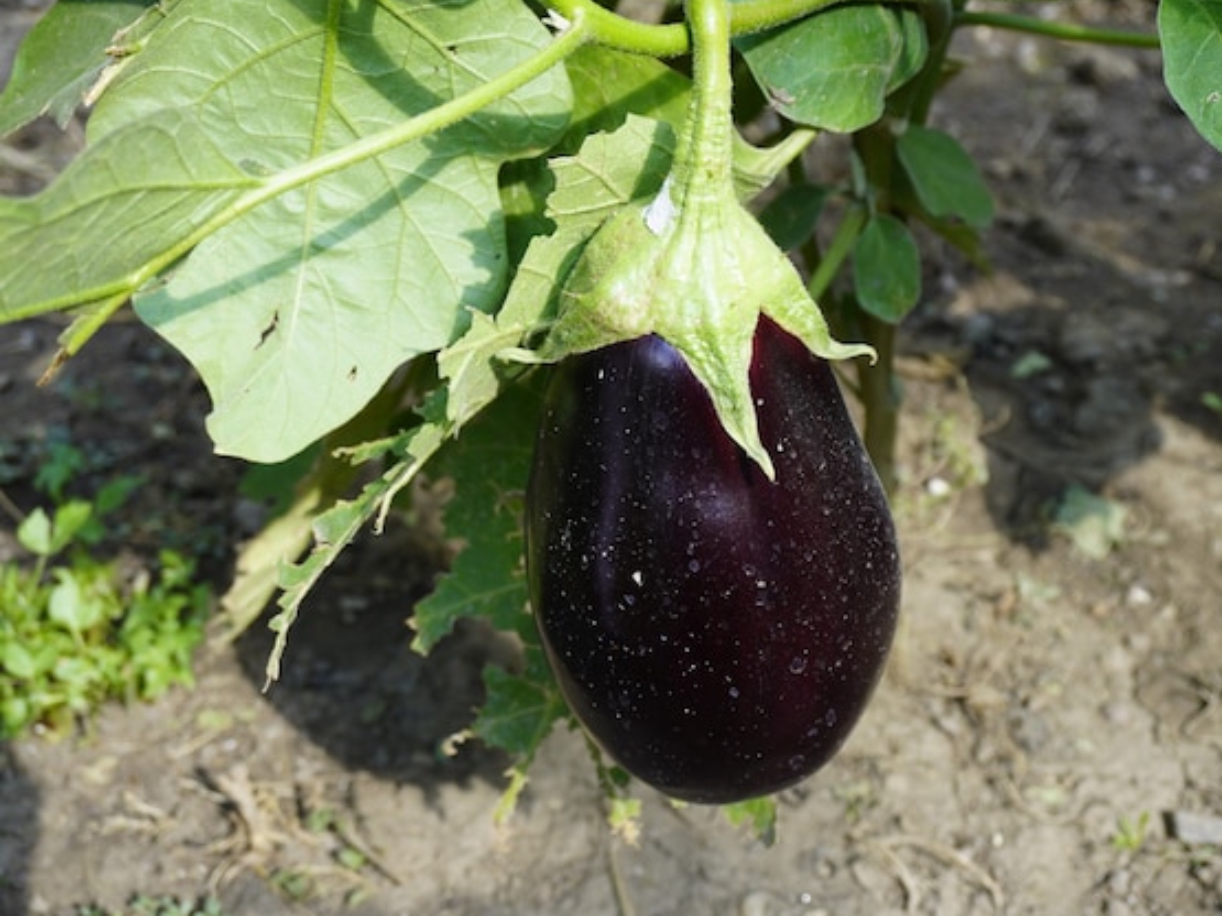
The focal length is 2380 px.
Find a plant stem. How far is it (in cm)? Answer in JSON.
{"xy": [340, 164], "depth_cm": 59.7}
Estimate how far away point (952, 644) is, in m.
1.033
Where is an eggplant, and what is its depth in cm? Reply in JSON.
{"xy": [707, 569], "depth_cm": 66.7}
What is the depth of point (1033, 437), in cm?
113.9
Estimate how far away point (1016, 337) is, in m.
1.206
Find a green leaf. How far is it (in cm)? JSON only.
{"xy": [555, 254], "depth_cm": 68.2}
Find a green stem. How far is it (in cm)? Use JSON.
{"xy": [1057, 29], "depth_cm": 82.1}
